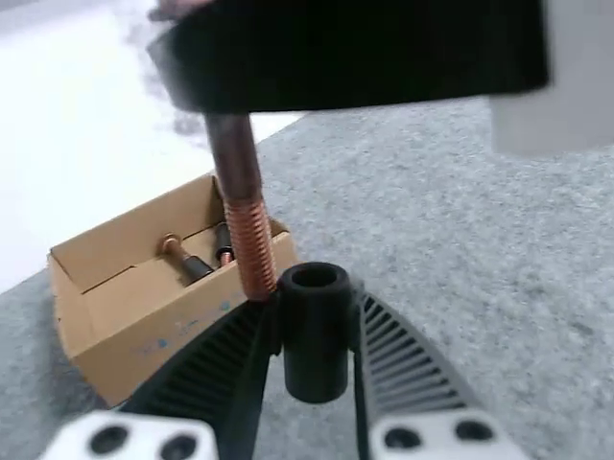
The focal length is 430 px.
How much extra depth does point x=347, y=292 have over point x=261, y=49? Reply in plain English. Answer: Relative to point x=261, y=49, point x=347, y=292 is further back by 0.056 metres.
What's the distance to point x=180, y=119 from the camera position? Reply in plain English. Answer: The camera is separated from point x=180, y=119 by 0.547 metres.
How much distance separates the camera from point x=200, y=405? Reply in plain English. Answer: Point x=200, y=405 has a depth from the camera of 0.086 metres.
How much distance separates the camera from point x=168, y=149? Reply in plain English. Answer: Looking through the camera, point x=168, y=149 is about 0.545 metres away.
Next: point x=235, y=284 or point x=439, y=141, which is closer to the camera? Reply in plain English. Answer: Between point x=235, y=284 and point x=439, y=141, the one more in the foreground is point x=235, y=284.
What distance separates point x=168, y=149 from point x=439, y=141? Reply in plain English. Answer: The distance from point x=168, y=149 to point x=439, y=141 is 0.328 metres.
